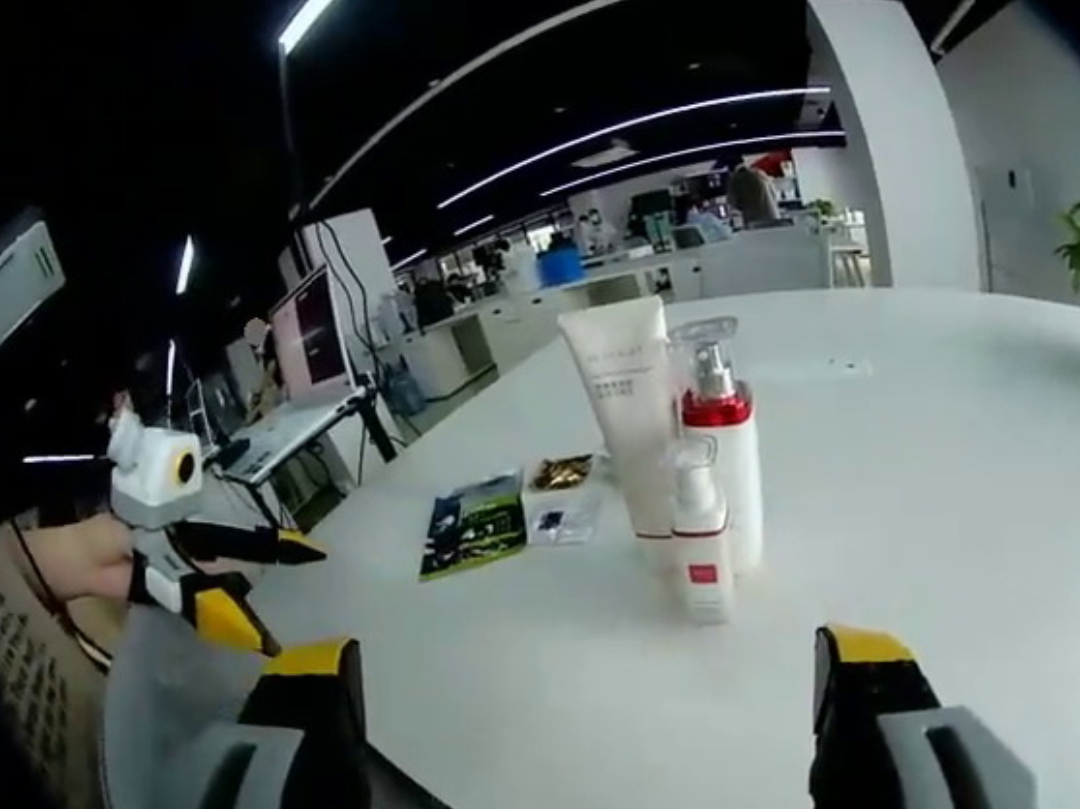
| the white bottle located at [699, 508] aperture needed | 2.7 centimeters. |
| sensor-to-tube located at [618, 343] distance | 21.4 centimeters. |
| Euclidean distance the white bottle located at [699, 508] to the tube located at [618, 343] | 9.7 centimeters. |
